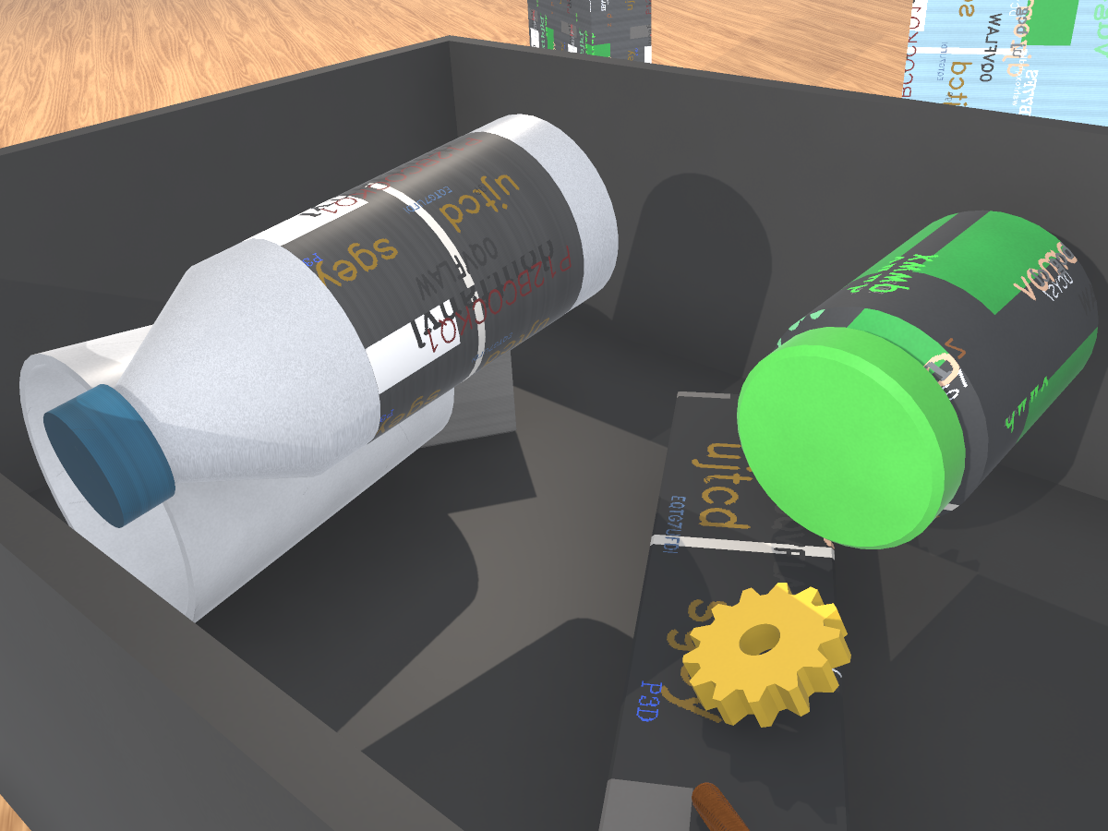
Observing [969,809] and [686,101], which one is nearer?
[969,809]

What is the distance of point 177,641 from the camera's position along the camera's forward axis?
0.452ft

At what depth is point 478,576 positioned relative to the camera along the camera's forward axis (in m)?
0.331

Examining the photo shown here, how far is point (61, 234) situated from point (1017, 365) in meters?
0.304

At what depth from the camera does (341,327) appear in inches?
9.59

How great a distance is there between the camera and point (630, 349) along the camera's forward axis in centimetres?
45.9

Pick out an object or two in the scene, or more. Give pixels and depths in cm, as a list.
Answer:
- bottle [345,319]: 24.5 cm
- gear [774,673]: 22.0 cm

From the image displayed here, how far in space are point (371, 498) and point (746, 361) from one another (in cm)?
16.0

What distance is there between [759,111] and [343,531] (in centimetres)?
20.6

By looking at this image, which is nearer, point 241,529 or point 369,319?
point 369,319

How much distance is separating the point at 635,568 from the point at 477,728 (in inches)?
3.07

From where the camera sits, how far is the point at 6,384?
0.365 metres

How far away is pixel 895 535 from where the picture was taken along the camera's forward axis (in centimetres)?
26.2

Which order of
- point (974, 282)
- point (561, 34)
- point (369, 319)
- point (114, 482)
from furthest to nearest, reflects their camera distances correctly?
point (561, 34), point (974, 282), point (369, 319), point (114, 482)

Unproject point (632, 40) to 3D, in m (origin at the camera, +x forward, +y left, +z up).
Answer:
(0.568, -0.042, 0.201)

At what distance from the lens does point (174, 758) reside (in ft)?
0.468

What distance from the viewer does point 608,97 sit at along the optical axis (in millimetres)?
419

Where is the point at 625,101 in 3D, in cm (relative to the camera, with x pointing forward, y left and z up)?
(41.4, -2.8, 12.2)
